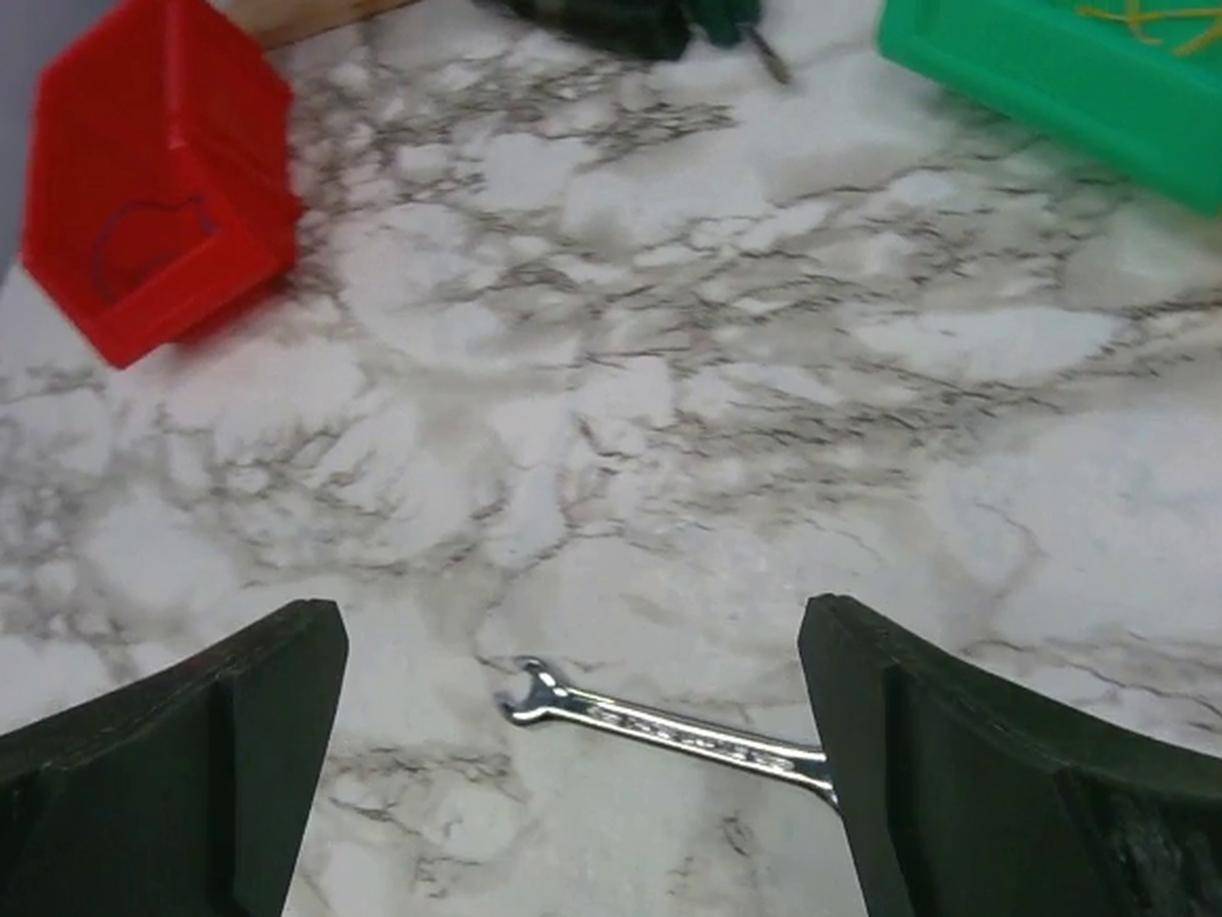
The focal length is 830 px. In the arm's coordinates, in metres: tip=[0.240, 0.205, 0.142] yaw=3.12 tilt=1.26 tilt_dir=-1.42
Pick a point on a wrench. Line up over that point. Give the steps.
Wrench: pixel (552, 699)
Spot straight below the gripper: (777, 697)
Offset right in the picture ~ -0.079 m
Offset up in the picture ~ 0.004 m
Picture right, in the arm's axes = (cos(yaw), sin(yaw)) = (cos(3.12), sin(3.12)) = (-1.000, 0.022)
Picture up, in the arm's axes = (-sin(yaw), cos(yaw)) = (-0.022, -1.000)
Move = offset right * picture right + offset up * picture up = -0.079 * (-1.000, 0.022) + 0.004 * (-0.022, -1.000) = (0.079, -0.006) m
Target = tip + move = (0.240, 0.205) + (0.079, -0.006) = (0.319, 0.199) m
Distance to move = sqrt(0.079**2 + (-0.006)**2) = 0.079 m
Lined up to begin with (within 0.02 m)? 0.079 >= 0.02, so no
